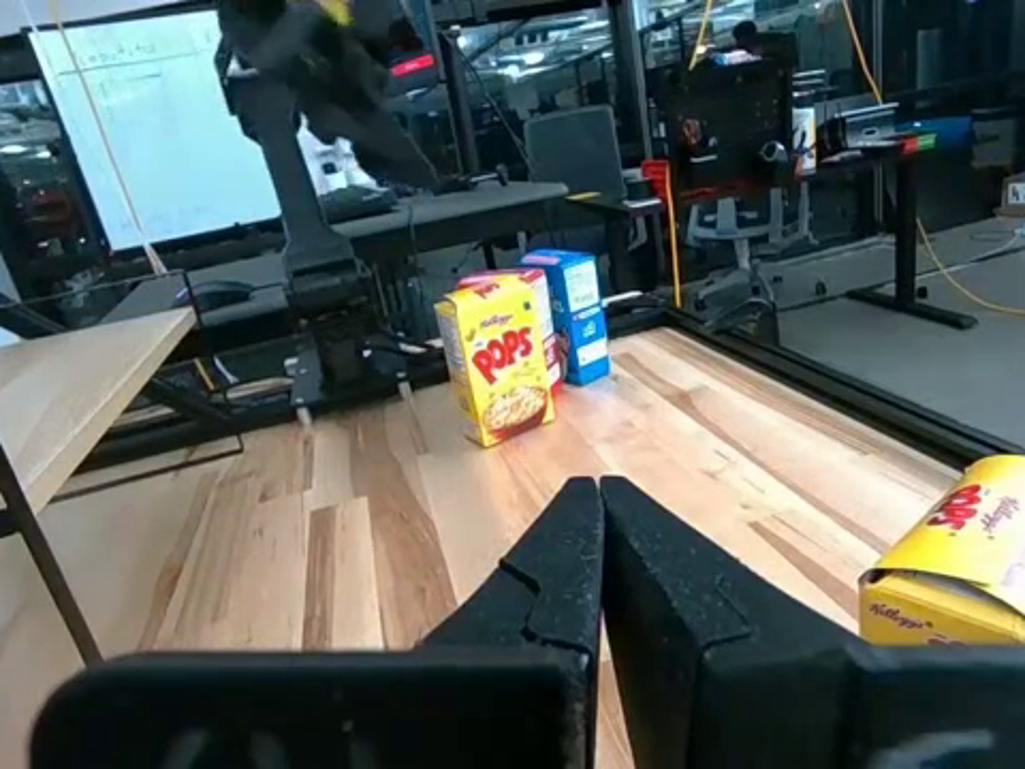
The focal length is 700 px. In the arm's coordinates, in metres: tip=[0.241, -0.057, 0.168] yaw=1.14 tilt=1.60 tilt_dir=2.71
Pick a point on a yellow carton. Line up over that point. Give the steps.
Yellow carton: at (987, 577)
Going straight down, the gripper lands: below the image
Gap right in the image ≈ 0.090 m
Gap up in the image ≈ 0.046 m
Image right, in the arm's axes = (cos(yaw), sin(yaw)) = (cos(1.14), sin(1.14)) = (0.418, 0.909)
Image up, in the arm's axes = (-sin(yaw), cos(yaw)) = (-0.909, 0.418)
Move = gap right * image right + gap up * image up = 0.090 * (0.418, 0.909) + 0.046 * (-0.909, 0.418) = (-0.004, 0.101) m
New position = tip + move = (0.241, -0.057) + (-0.004, 0.101) = (0.237, 0.044) m
Length of the move = sqrt((-0.004)^2 + 0.101^2) = 0.101 m
Already lined up (within 0.02 m)? 0.101 >= 0.02, so no
